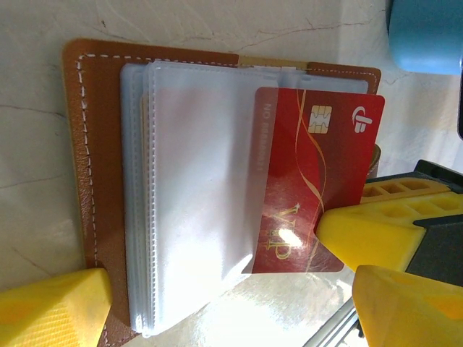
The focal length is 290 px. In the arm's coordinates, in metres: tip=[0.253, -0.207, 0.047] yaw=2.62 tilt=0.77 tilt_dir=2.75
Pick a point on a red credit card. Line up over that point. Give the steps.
Red credit card: pixel (318, 166)
Spot straight below the gripper: (194, 256)
Error right in the picture ≈ 0.056 m
Error up in the picture ≈ 0.025 m
Picture right, in the arm's axes = (cos(yaw), sin(yaw)) = (cos(2.62), sin(2.62)) = (-0.867, 0.498)
Picture up, in the arm's axes = (-sin(yaw), cos(yaw)) = (-0.498, -0.867)
Move = error right × picture right + error up × picture up = 0.056 × (-0.867, 0.498) + 0.025 × (-0.498, -0.867) = (-0.061, 0.006) m
New position = tip + move = (0.253, -0.207) + (-0.061, 0.006) = (0.192, -0.201) m
Distance to move = √((-0.061)² + 0.006²) = 0.061 m
Already lined up (within 0.02 m)? 0.061 ≥ 0.02, so no
